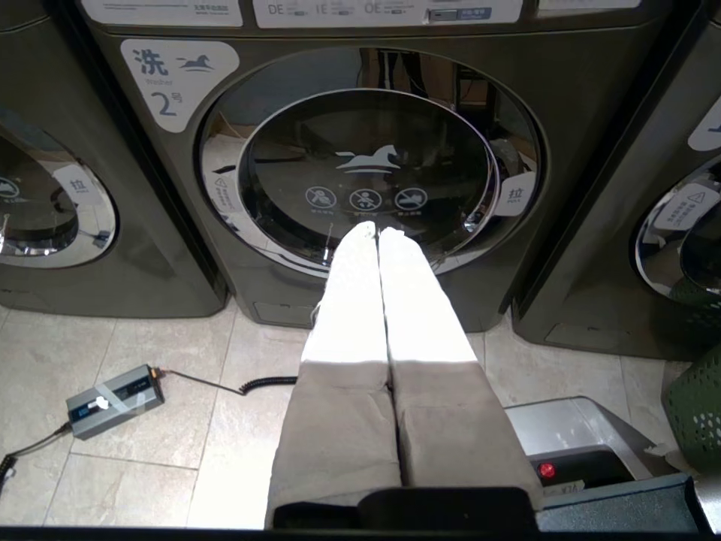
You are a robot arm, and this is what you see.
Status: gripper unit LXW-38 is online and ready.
Is the surface at (706,451) located more distant from the camera compared to the surface at (461,188)? -> yep
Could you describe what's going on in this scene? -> A gripper with two long fingers, white towards the tips and grey-beige nearer the base, points at the door of a dark front-loading washer. Similar machines stand on either side. On the floor are a small grey device with cables, a metallic item with a red button and part of a green perforated basket.
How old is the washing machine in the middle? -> I can't tell the machine's age from this photo.
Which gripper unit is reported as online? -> The unit reported as online is LXW-38.
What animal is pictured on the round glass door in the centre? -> A white running horse.
What distance is the surface at (686,401) from the camera at? Answer in a sentence. -> The surface at (686,401) sits 1080 millimetres from the camera.
How far away from the viewer does the pale tiled floor at (151,458) sit? Answer in a sentence. -> The distance from the camera to the pale tiled floor at (151,458) comes out to 1145 millimetres.
